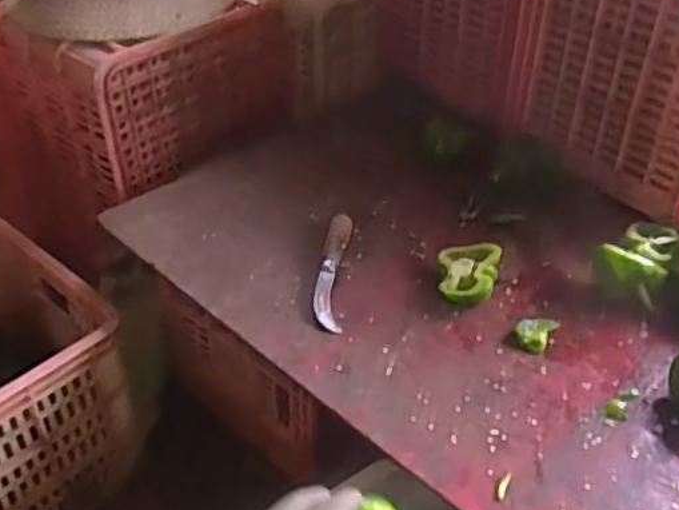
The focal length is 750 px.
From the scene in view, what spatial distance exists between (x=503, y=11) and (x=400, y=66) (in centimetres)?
28.6

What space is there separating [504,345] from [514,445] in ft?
0.442

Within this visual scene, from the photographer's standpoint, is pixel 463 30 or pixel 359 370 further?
pixel 463 30

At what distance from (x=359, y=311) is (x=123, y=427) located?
41.3 centimetres

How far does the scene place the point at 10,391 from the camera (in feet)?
2.757

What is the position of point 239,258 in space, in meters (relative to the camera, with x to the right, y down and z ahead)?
(-0.120, 0.004, 0.902)

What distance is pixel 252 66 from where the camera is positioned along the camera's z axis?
1259 millimetres

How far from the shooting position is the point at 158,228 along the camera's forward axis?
3.117 feet

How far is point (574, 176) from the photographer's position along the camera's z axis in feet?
3.387

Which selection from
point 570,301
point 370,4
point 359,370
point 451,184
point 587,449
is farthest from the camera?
point 370,4

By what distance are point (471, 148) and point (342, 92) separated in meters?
0.358

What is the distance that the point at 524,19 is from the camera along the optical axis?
3.395 ft

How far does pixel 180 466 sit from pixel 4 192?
2.082ft

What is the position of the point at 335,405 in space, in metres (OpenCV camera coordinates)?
(-0.004, 0.145, 0.718)

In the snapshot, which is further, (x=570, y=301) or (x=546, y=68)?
(x=546, y=68)

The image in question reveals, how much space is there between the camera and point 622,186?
3.226 feet

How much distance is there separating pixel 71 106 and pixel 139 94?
0.116 m

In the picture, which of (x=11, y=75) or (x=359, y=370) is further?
(x=11, y=75)

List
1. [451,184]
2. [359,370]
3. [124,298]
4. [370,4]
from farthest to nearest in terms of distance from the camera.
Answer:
[370,4], [124,298], [451,184], [359,370]

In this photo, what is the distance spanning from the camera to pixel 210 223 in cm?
96.6

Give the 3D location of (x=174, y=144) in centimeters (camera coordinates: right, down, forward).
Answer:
(-25.9, -17.2, 118.7)

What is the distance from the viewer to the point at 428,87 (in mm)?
1256

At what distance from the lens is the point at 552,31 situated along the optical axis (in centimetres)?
101.8
